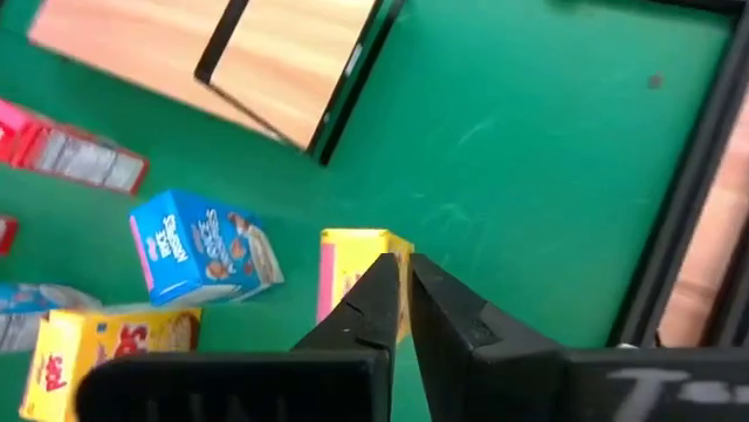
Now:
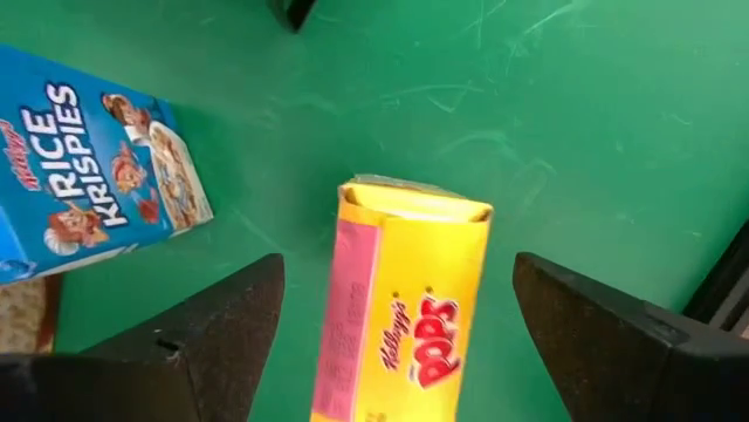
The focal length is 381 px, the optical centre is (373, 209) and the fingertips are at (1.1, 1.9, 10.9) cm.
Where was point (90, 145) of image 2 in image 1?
[222, 235]
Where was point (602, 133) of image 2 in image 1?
[520, 195]
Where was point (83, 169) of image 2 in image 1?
[219, 246]
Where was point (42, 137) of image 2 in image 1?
[205, 231]
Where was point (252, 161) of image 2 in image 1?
[306, 243]
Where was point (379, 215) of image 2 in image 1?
[336, 238]
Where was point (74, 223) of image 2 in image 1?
[215, 268]
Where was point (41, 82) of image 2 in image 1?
[204, 207]
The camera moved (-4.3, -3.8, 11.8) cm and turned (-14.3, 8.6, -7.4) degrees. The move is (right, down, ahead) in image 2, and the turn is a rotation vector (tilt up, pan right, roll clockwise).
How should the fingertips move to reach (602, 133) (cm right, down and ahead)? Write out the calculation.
Same point in image 1: (520, 195)
Lens distortion: small
Without the rotation = (520, 195) rotated by (14.3, -8.6, 7.4) degrees = (468, 115)
Parallax in x = 468 − 602 = -134 px
Pixels from centre = 468 − 373 = 95 px
Depth = (focal length × move right − pixels from centre × move ahead) ÷ parallax = (381 × (-4.3) − 95 × 11.8) ÷ (-134) = (-1638.3 − 1121) ÷ (-134) = -2759.3 ÷ (-134) = 20.6 cm
Right of the camera = (x − centre x) × depth ÷ focal length = (602 − 373) × 20.6 ÷ 381 = 12.4 cm
Down from the camera = (y − centre y) × depth ÷ focal length = (133 − 209) × 20.6 ÷ 381 = -4.1 cm
From the fingertips = (right, down, depth) − fingertips = (12.4, -4.1, 20.6) − (1.1, 1.9, 10.9) = (11.3, -6.0, 9.7) cm
If I closed now, would that point be between the fingertips? no
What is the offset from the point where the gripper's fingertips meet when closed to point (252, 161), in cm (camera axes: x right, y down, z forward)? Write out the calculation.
Same point in image 1: (306, 243)
Lens distortion: small, but the shift is too small to rely on once the turn is undone
Estimated depth ≈ 21.8 cm
Right of the camera = (x − centre x) × depth ÷ focal length = (252 − 373) × 21.8 ÷ 381 = -6.9 cm
Down from the camera = (y − centre y) × depth ÷ focal length = (161 − 209) × 21.8 ÷ 381 = -2.7 cm
From the fingertips = (right, down, depth) − fingertips = (-6.9, -2.7, 21.8) − (1.1, 1.9, 10.9) = (-8.0, -4.6, 10.9) cm
If I closed now, would that point be between the fingertips? no
